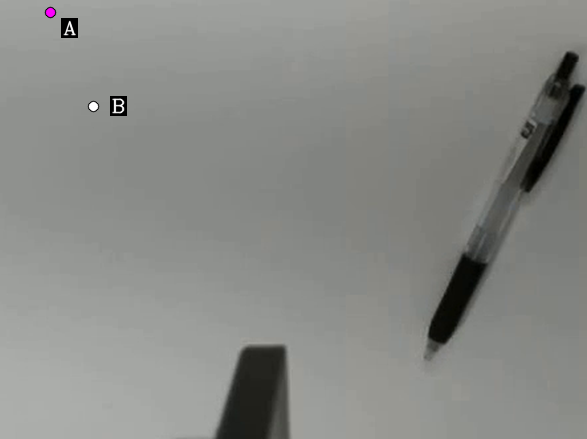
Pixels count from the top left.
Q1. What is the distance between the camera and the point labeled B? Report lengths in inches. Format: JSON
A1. {"value_in": 15.4}

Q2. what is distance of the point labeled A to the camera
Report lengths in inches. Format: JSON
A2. {"value_in": 14.9}

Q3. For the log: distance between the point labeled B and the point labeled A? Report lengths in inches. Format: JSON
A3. {"value_in": 1.5}

